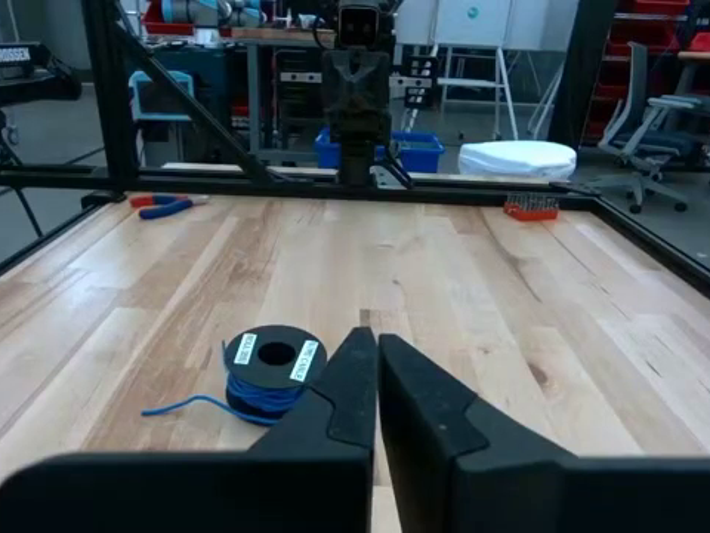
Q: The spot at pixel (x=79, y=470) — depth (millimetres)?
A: 33
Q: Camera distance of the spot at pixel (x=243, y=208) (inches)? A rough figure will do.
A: 27
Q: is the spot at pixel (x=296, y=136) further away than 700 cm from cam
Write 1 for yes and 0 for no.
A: 0
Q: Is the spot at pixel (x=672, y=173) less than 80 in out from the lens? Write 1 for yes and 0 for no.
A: 0
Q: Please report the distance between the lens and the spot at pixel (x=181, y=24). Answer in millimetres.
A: 2326
